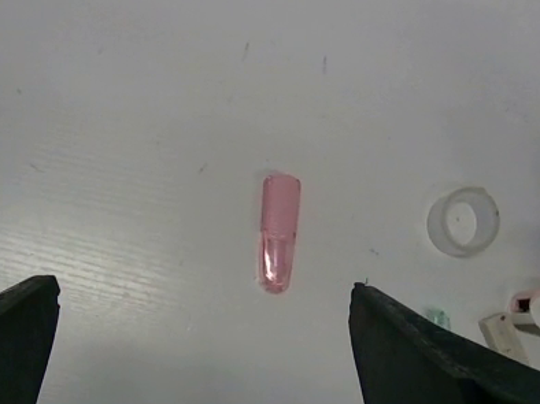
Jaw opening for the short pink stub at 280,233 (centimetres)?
About 2.6 centimetres
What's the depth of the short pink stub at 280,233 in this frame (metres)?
About 0.383 metres
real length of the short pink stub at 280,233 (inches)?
About 3.3 inches
